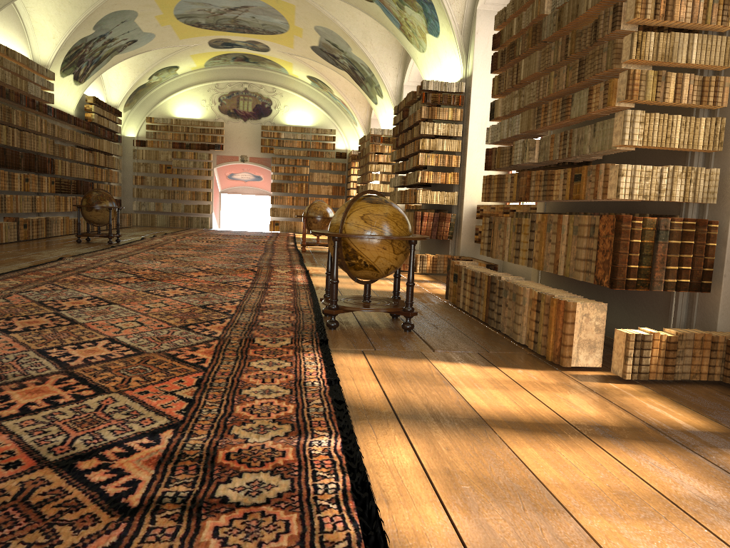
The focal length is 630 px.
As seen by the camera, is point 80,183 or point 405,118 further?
point 80,183

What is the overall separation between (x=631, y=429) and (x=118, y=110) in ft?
86.5

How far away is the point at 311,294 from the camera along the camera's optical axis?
8.80 m

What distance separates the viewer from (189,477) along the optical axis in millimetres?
2778

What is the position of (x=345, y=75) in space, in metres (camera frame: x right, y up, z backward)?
(-0.74, 7.95, -23.79)

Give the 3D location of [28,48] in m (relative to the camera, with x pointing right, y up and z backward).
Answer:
(-9.87, 6.98, -18.51)

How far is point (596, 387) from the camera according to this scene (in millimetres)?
4720

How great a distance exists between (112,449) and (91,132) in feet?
74.4

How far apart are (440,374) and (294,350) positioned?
1266mm

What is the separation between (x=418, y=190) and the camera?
12.7 metres

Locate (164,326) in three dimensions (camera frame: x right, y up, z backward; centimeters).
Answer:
(-192, -38, -606)

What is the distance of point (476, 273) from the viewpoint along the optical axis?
7.51m

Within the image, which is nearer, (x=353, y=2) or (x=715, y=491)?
(x=715, y=491)

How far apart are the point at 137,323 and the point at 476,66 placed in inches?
358

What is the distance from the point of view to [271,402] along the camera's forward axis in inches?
153

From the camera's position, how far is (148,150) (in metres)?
28.1

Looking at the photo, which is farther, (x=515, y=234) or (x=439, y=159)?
(x=439, y=159)

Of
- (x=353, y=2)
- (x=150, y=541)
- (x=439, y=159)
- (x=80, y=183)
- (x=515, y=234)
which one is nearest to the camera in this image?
(x=150, y=541)

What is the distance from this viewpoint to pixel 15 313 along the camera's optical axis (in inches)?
249

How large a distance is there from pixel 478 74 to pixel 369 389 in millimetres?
9832

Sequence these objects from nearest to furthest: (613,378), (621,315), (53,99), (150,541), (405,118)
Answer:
1. (150,541)
2. (613,378)
3. (621,315)
4. (405,118)
5. (53,99)

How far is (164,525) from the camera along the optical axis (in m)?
2.35

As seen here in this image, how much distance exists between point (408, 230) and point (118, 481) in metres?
4.39
